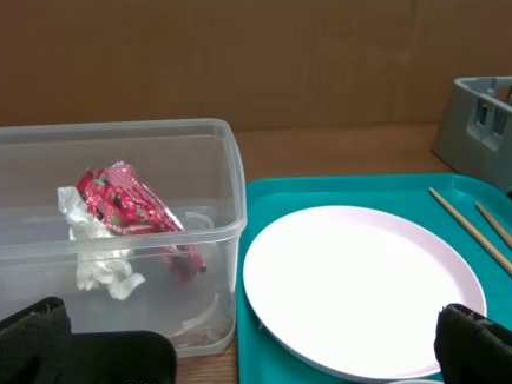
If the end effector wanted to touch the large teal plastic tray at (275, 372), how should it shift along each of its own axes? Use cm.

right: 1.4, down: 15.4, forward: 10.3

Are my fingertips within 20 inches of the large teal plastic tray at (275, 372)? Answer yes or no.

Yes.

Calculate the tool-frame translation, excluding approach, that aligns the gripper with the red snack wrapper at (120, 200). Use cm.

left: 10.9, down: 7.7

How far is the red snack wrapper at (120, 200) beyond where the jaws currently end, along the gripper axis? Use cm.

20.2

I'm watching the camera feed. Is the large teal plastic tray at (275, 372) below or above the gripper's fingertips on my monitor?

Below.

